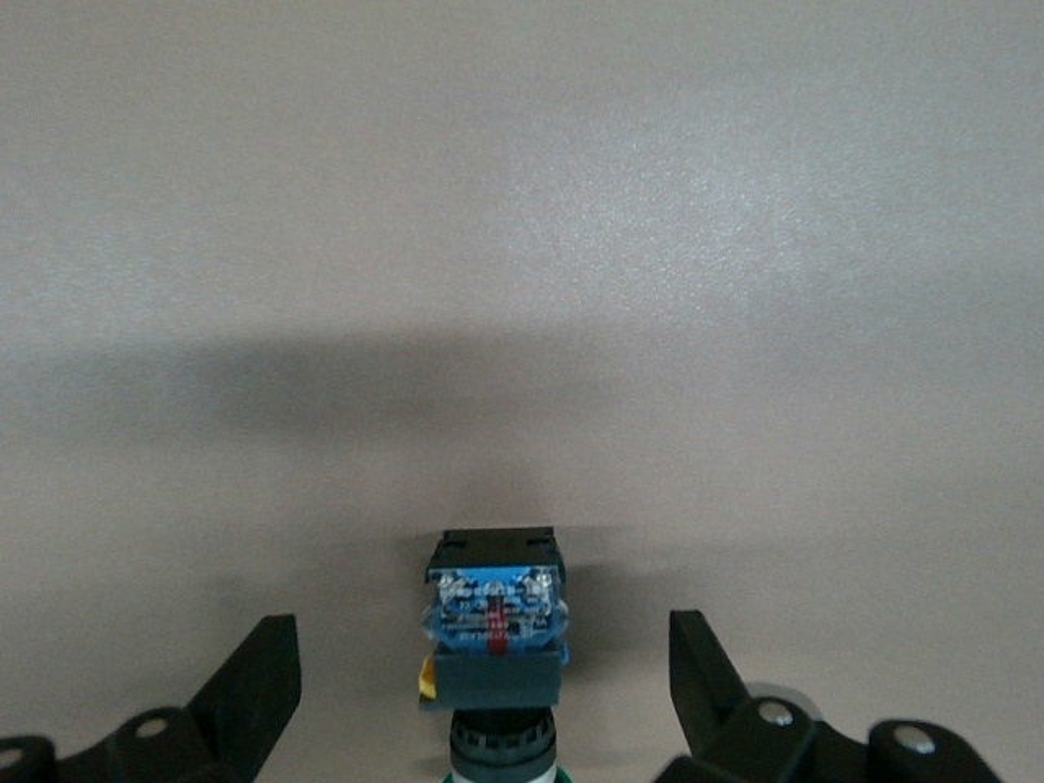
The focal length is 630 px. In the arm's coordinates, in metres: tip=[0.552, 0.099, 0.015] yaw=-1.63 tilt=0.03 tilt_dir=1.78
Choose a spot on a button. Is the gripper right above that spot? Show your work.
Button: at (493, 627)
Spot straight below the gripper: (484, 623)
Error right in the image ≈ 0.004 m
Error up in the image ≈ 0.005 m
Image right, in the arm's axes = (cos(yaw), sin(yaw)) = (cos(-1.63), sin(-1.63)) = (-0.059, -0.998)
Image up, in the arm's axes = (-sin(yaw), cos(yaw)) = (0.998, -0.059)
Move = error right · image right + error up · image up = 0.004 · (-0.059, -0.998) + 0.005 · (0.998, -0.059) = (0.005, -0.004) m
Goal = tip + move = (0.552, 0.099) + (0.005, -0.004) = (0.557, 0.095) m
Length of the move = √(0.005² + (-0.004)²) = 0.006 m
Lined up (within 0.02 m)? 0.006 < 0.02, so yes
